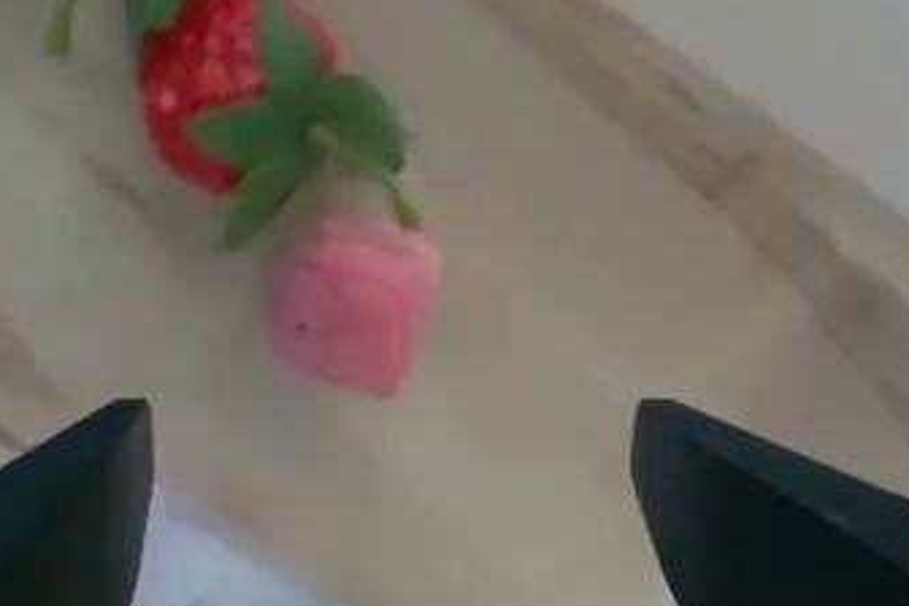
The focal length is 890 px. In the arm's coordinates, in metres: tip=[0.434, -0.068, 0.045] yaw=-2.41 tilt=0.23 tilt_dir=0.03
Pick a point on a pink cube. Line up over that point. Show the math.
Pink cube: pixel (353, 304)
Going straight down, the gripper lands at: (444, 326)
Offset right in the image: about -0.014 m
Offset up in the image: about 0.008 m
Image right, in the arm's axes = (cos(yaw), sin(yaw)) = (cos(-2.41), sin(-2.41)) = (-0.744, -0.668)
Image up, in the arm's axes = (-sin(yaw), cos(yaw)) = (0.668, -0.744)
Move = offset right * image right + offset up * image up = -0.014 * (-0.744, -0.668) + 0.008 * (0.668, -0.744) = (0.016, 0.003) m
Target = tip + move = (0.434, -0.068) + (0.016, 0.003) = (0.450, -0.065) m
Length of the move = sqrt(0.016^2 + 0.003^2) = 0.016 m
Already lined up (within 0.02 m)? 0.016 < 0.02, so yes
